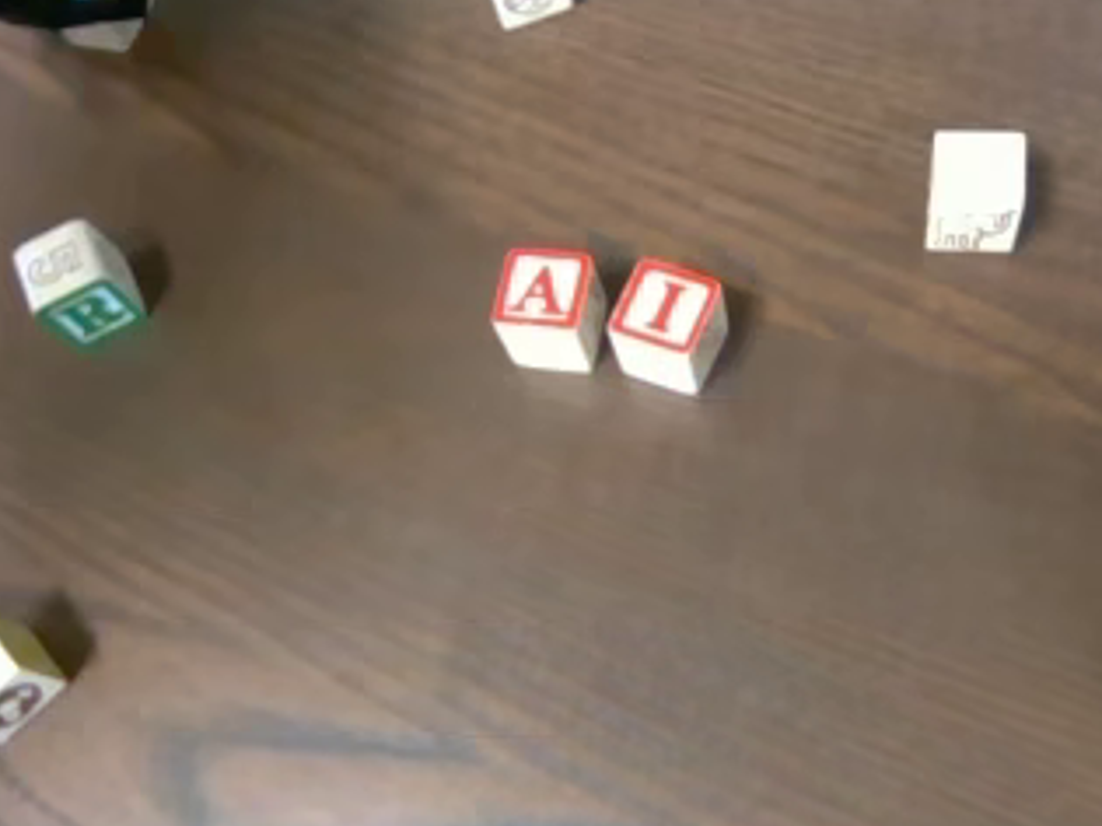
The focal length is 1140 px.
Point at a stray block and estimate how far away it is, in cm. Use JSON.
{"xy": [673, 320], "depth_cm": 37.3}
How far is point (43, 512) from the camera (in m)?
0.415
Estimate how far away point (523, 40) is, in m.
0.455
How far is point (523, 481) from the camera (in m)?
0.396
